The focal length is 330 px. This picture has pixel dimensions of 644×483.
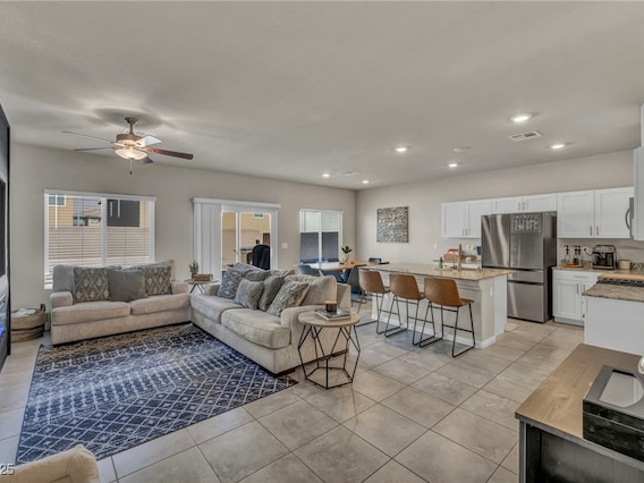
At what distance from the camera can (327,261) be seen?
8358 mm

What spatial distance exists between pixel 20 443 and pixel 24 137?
385cm

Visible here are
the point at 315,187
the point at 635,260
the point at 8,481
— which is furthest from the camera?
the point at 315,187

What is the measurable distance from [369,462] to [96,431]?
6.39 ft

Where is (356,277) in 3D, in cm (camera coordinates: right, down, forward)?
(75, 79, 729)

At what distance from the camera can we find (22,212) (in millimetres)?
4518

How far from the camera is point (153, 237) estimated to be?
5.63 m

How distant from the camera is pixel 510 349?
4.13m

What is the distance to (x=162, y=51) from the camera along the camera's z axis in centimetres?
225

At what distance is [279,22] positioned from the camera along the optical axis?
1966 millimetres

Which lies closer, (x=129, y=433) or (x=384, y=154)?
(x=129, y=433)

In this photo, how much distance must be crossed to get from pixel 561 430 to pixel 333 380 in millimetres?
2468

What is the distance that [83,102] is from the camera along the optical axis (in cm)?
306

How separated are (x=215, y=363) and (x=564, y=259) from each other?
5.75 meters

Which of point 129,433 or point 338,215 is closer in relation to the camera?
point 129,433

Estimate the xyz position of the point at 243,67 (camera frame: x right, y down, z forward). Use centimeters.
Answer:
(-60, -132, 249)

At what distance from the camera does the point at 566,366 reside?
142cm

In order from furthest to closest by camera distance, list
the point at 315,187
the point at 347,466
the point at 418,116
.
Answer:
the point at 315,187
the point at 418,116
the point at 347,466

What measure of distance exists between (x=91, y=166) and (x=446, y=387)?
225 inches

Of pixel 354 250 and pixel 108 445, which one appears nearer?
pixel 108 445

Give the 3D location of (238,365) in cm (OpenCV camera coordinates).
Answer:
(-91, 134, 355)

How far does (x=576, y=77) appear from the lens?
2.70 m

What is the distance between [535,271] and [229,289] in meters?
4.77
